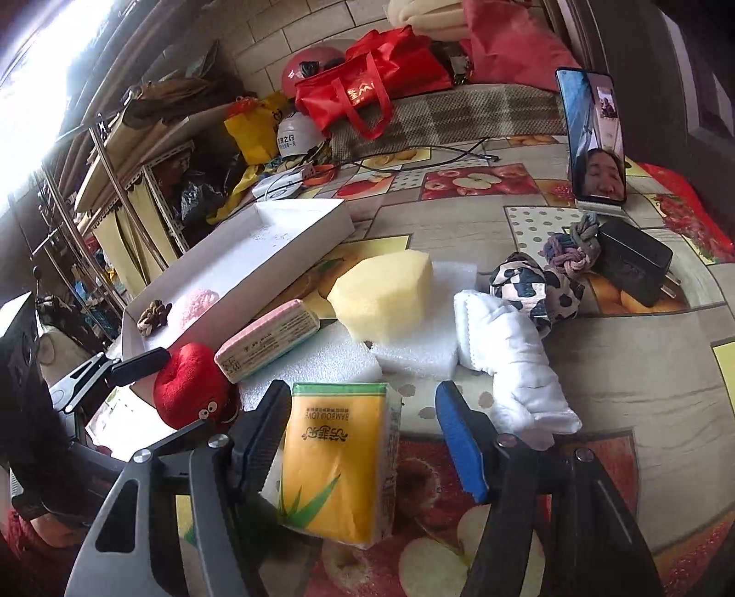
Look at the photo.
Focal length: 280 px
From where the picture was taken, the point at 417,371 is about 15.8 centimetres away.
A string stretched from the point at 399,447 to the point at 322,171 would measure 60.5 centimetres.
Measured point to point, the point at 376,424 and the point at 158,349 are 17.9 centimetres apart.
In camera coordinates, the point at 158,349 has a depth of 17.6 centimetres.
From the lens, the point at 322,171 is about 58.4 centimetres away.
